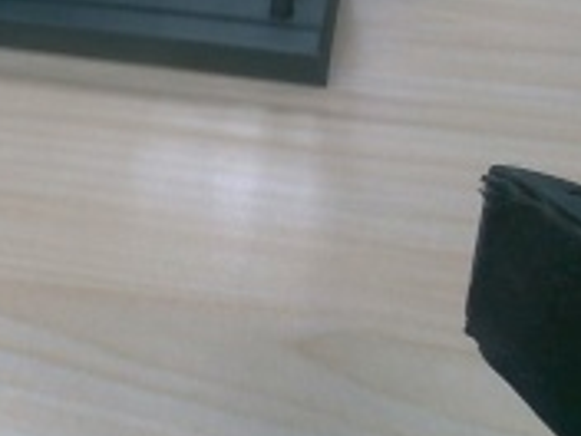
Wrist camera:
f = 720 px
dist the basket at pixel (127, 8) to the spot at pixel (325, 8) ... 2.9 inches
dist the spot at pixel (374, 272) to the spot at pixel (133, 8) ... 5.4 inches
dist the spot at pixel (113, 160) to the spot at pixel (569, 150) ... 5.7 inches
